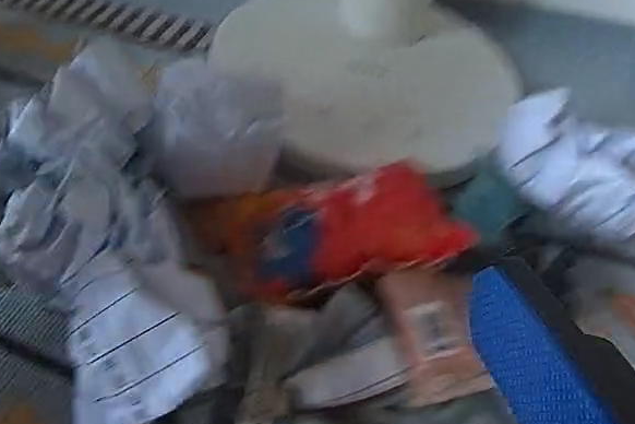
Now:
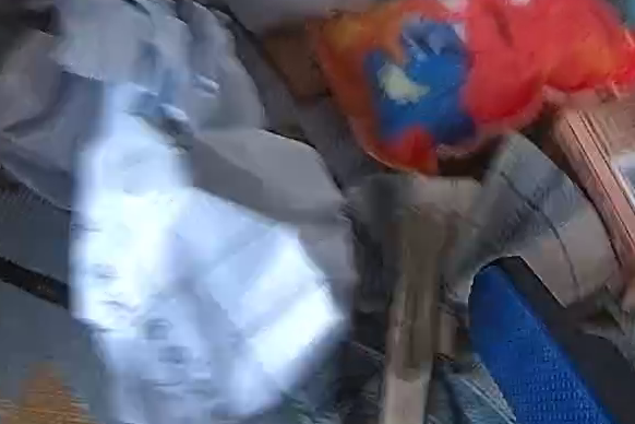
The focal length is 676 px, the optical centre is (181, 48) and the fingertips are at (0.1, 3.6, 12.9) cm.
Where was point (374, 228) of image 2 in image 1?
[245, 335]
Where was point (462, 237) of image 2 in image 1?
[299, 347]
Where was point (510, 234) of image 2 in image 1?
[332, 349]
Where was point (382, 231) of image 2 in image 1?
[249, 337]
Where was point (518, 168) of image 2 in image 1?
[346, 308]
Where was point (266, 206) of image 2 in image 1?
[178, 309]
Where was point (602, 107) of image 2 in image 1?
[413, 273]
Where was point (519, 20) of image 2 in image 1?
[360, 214]
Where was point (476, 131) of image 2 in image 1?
[320, 282]
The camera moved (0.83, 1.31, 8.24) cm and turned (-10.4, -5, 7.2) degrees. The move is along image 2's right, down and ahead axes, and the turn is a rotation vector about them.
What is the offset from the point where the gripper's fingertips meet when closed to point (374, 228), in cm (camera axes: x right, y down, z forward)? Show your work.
Same point in image 1: (245, 335)
Lens distortion: large, but it has little effect on this depth
With the camera's turn undone = (245, 335) rotated by (10.4, 5, -7.2) degrees = (327, 189)
Shift in x = 327 − 374 = -47 px
Pixels from centre = 327 − 181 = 146 px
Depth = (focal length × move right − pixels from centre × move ahead) / shift = (676 × 0.83 − 146 × 8.24) / (-47) = (561.08 − 1203.04) / (-47) = -641.96 / (-47) = 13.7 cm
Right of the camera ≈ 4.1 cm
Down from the camera ≈ 3.8 cm
From the fingertips = (right, down, depth) − fingertips = (4.1, 3.8, 13.7) − (0.1, 3.6, 12.9) = (4.0, 0.2, 0.8) cm
Between the fingers? maybe
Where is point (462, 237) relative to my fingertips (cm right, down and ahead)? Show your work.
Same point in image 1: (299, 347)
Lens distortion: too large to triangulate
Estimated depth ≈ 12.5 cm
Right of the camera ≈ 5.7 cm
Down from the camera ≈ 3.8 cm
From the fingertips = (right, down, depth) − fingertips = (5.7, 3.8, 12.5) − (0.1, 3.6, 12.9) = (5.6, 0.2, -0.4) cm
Between the fingers? no
